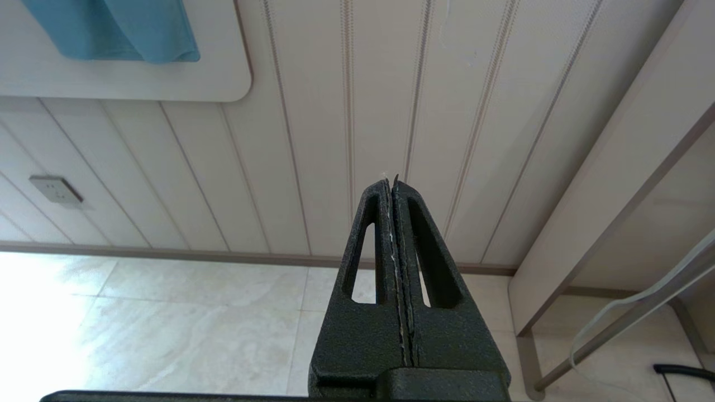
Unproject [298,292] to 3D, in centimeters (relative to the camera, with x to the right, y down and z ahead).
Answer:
(-17.0, 24.9, 103.8)

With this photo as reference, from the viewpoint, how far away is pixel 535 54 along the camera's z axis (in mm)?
500

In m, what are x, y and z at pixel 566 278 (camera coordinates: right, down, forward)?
(0.402, 0.142, 0.692)

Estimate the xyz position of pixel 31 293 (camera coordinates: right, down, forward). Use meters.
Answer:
(-0.983, 0.268, 1.085)

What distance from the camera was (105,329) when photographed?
1.001 meters

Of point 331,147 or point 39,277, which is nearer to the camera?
point 331,147

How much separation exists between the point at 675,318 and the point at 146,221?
4.819 ft

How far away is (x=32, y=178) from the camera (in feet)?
2.681

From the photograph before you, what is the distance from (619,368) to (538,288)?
0.382 m

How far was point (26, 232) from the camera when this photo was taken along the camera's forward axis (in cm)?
103.6

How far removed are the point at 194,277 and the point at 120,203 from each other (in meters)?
0.320

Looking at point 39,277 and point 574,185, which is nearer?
point 574,185

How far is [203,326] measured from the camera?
993 millimetres

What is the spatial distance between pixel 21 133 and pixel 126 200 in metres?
0.228

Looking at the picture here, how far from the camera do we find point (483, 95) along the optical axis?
55.4 cm

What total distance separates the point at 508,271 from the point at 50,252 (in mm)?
1416

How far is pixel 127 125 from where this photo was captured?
0.667 m

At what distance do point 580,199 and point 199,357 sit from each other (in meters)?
0.954

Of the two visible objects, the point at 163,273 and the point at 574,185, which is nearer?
the point at 574,185

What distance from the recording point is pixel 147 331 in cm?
99.2

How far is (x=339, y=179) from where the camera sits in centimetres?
73.8
